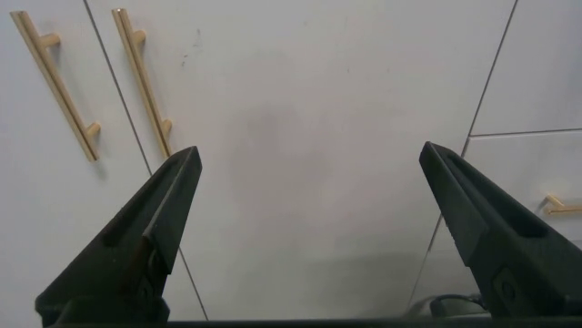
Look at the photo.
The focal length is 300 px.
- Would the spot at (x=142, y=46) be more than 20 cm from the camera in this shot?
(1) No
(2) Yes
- 2
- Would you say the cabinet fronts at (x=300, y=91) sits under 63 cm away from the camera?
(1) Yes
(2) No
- 1
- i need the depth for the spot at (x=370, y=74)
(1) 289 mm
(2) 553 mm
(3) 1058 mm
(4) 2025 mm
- 1
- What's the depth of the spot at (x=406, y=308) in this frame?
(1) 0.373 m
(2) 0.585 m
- 2
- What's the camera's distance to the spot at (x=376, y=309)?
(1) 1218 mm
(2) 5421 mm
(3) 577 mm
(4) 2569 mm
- 3
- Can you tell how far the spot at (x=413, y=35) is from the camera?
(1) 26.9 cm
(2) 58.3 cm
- 1
